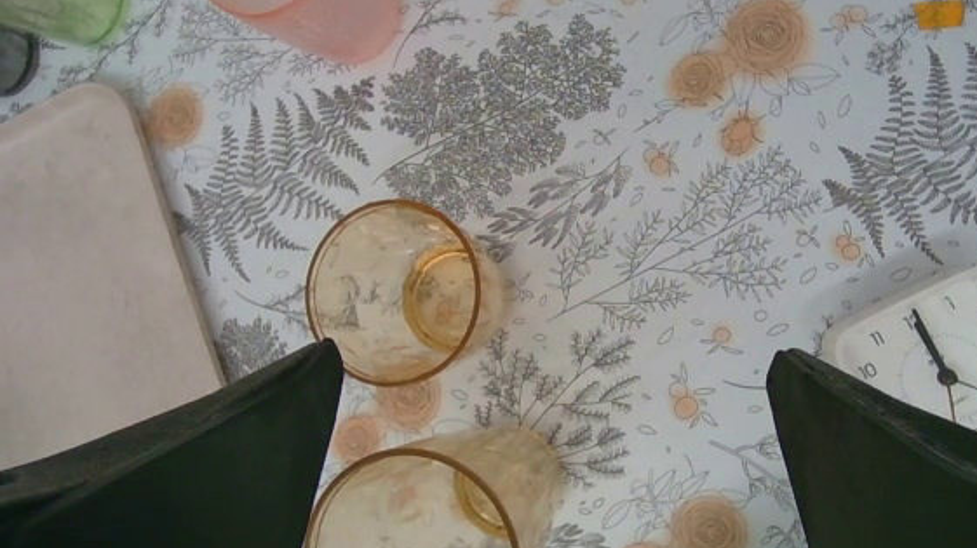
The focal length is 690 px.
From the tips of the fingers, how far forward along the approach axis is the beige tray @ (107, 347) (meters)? About 0.159 meters.
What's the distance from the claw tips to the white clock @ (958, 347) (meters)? About 0.247 meters.
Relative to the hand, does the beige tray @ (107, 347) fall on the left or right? Left.
